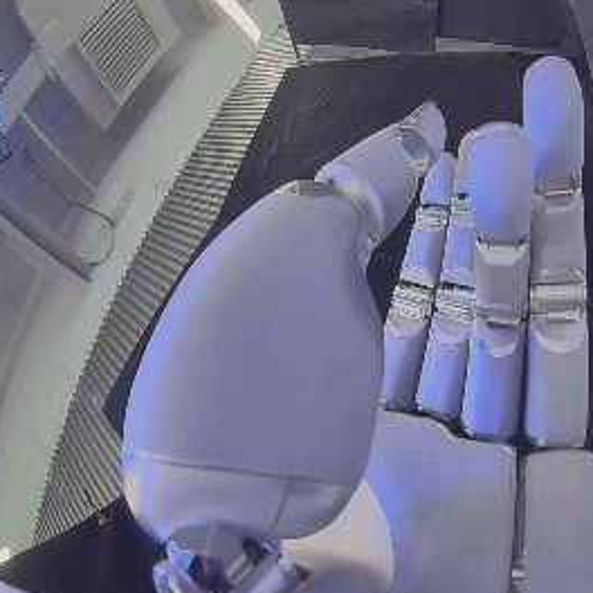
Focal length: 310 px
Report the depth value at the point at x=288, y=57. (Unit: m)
1.667
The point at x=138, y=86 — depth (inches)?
82.7
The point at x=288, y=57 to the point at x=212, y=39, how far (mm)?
950
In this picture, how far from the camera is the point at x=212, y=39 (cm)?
213.0
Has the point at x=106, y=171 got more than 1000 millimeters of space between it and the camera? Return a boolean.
True
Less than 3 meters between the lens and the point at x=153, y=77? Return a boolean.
True
